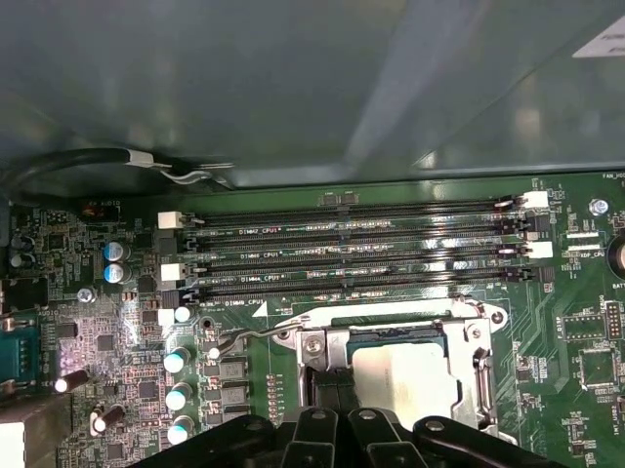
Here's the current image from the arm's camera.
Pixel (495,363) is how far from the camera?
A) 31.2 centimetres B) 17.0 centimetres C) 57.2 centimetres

B

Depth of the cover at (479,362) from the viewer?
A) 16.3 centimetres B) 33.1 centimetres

A

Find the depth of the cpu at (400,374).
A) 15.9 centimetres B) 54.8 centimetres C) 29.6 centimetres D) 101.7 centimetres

A

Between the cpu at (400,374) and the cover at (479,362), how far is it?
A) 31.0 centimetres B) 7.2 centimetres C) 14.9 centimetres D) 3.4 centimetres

D

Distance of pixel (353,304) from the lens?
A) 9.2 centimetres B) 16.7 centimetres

B

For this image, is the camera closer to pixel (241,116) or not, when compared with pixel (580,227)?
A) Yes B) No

A

